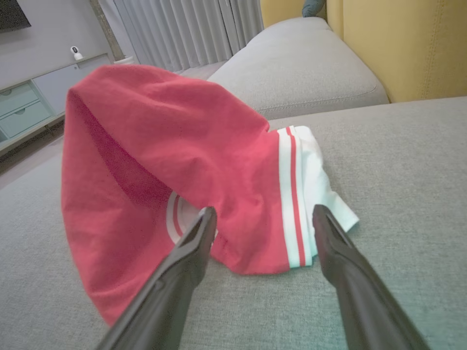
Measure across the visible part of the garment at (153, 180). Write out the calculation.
True size: about 18.9 cm
Opposite edges: (62, 208), (311, 134)
Apparent size = sqrt((311 - 62)^2 + (208 - 134)^2) = 260 px
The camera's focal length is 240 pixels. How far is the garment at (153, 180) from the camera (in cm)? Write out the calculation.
Distance from the camera = focal length * true size / apparent size = 240 * 18.9 / 260 = 17.4 cm
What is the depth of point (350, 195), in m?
0.192
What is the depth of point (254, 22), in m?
3.100
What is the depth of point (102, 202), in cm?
15.3
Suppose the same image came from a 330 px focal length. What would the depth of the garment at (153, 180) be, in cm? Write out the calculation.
Distance from the camera = focal length * true size / apparent size = 330 * 18.9 / 260 = 24.0 cm
